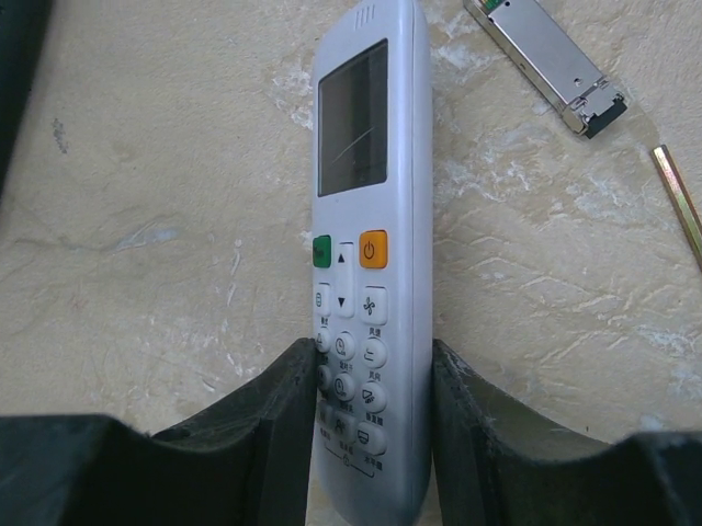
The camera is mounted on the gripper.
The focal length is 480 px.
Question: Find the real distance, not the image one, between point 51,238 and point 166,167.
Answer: 5.1 cm

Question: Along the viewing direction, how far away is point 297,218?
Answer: 16.0 cm

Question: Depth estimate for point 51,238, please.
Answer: 17.8 cm

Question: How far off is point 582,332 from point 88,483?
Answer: 14.0 cm

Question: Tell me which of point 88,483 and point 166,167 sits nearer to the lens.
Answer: point 88,483

